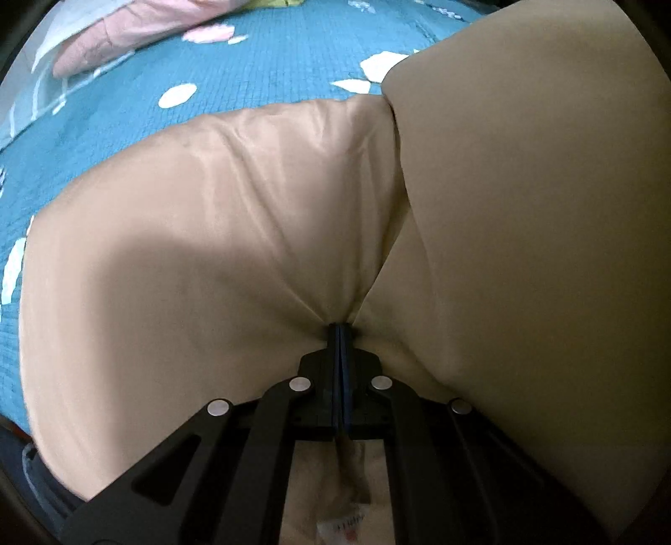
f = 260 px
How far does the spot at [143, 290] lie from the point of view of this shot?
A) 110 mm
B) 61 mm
A)
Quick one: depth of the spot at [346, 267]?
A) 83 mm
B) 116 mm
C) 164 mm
B)
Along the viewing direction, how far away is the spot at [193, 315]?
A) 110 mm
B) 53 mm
A)
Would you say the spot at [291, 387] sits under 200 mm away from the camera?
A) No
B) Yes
B)
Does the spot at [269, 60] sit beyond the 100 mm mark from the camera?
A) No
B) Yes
B)
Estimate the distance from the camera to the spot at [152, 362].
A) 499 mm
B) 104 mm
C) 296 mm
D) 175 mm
B)
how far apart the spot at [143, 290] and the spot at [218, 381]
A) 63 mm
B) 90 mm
A)
